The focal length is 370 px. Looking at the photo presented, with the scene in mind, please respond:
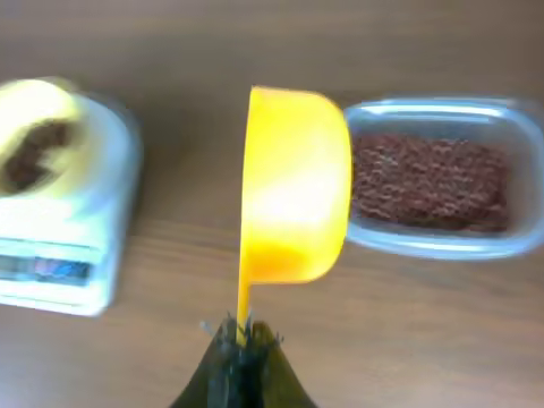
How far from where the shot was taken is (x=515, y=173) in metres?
0.295

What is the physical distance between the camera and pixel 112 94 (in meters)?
0.421

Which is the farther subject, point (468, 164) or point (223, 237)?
point (223, 237)

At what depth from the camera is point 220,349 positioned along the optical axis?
0.242 feet

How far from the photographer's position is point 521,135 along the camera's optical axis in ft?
0.932

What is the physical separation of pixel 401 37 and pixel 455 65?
0.063 m

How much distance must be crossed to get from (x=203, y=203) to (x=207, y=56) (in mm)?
184

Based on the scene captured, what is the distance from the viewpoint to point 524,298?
0.312m

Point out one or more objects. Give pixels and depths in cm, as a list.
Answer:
- yellow scoop [292,187]: 10.3 cm

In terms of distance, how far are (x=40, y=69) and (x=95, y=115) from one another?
0.527ft

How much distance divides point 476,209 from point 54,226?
1.240 ft

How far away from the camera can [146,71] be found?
0.428 m

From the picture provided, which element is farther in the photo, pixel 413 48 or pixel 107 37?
pixel 107 37

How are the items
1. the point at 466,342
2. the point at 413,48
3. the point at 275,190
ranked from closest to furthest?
the point at 275,190, the point at 466,342, the point at 413,48

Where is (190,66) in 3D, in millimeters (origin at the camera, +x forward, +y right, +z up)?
(424, -95, 161)

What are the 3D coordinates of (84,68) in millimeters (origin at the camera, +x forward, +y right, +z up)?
(440, -233, 168)

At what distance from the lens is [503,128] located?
292mm

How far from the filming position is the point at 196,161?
1.253 feet
